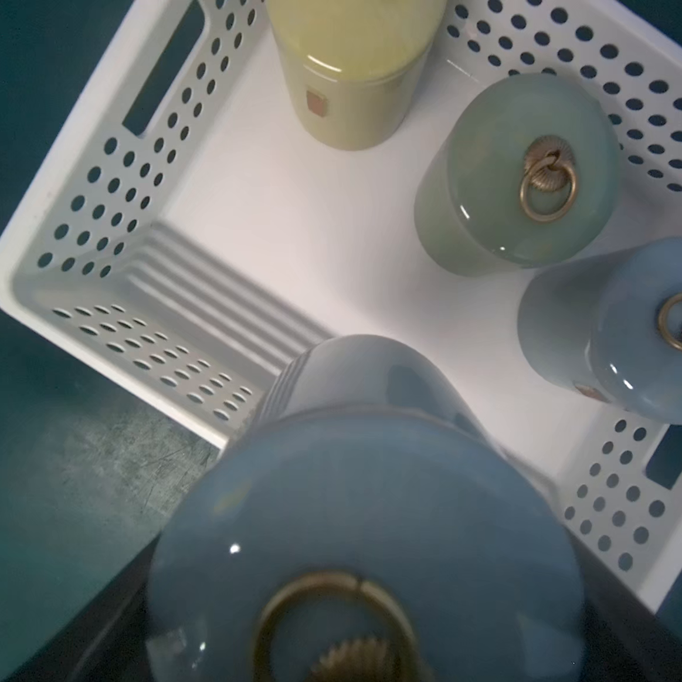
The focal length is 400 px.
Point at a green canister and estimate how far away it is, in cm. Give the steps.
Location: (519, 186)
Edge pixels: (448, 137), (599, 232)
Size in pixels = √((599 - 448)² + (232 - 137)²) = 178 px
Actual size ≈ 7.8 cm
Distance = focal length × actual size / size in pixels = 400 × 7.8 / 178 = 17.5 cm
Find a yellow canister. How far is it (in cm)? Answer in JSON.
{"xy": [355, 47], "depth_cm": 16.8}
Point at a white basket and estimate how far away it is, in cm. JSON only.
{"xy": [296, 245], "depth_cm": 25.6}
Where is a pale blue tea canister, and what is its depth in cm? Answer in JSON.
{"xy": [640, 326], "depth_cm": 17.7}
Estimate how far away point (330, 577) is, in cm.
6.1
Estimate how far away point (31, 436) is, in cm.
25.7
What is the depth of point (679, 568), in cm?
19.3
